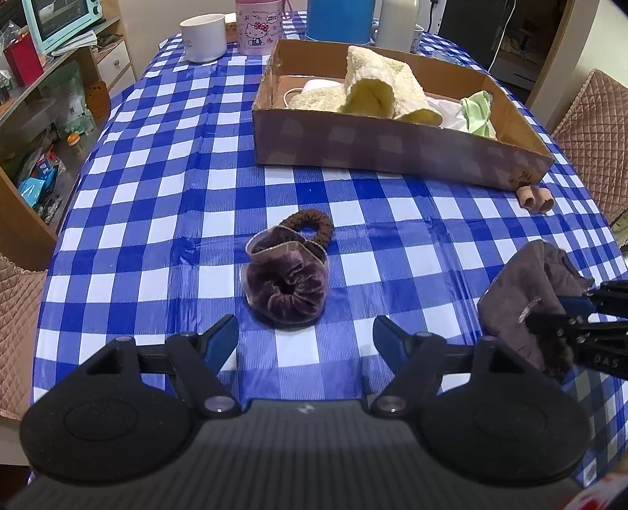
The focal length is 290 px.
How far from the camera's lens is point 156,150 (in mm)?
294

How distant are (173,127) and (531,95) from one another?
7.708ft

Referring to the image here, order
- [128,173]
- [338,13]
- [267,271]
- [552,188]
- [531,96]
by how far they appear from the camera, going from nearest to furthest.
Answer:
[267,271] → [128,173] → [552,188] → [338,13] → [531,96]

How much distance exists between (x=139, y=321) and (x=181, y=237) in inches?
3.14

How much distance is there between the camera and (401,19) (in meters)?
0.373

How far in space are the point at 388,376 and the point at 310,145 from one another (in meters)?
0.202

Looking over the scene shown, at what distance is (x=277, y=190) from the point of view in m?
0.264

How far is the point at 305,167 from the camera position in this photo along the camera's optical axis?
281mm

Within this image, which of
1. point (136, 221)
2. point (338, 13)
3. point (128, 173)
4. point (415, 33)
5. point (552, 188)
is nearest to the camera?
point (136, 221)

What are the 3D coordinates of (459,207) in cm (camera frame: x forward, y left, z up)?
(26.6, -15.6, 4.2)

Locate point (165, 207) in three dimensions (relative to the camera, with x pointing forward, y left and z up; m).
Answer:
(0.250, 0.131, 0.039)

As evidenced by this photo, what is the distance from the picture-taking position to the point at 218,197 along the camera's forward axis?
0.258 meters

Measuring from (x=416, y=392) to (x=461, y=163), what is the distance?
0.867 feet

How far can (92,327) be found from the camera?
0.608 feet

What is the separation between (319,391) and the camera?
0.176 meters

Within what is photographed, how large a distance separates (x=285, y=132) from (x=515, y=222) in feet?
0.856

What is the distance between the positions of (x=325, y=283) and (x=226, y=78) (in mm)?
367

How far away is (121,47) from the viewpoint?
81.1 centimetres

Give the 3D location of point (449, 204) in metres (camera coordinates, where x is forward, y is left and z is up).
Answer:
(0.267, -0.144, 0.045)

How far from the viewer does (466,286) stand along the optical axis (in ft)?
0.719

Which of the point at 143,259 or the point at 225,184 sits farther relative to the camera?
the point at 225,184

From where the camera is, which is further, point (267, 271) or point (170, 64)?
point (170, 64)

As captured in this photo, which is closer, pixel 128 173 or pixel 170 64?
pixel 128 173
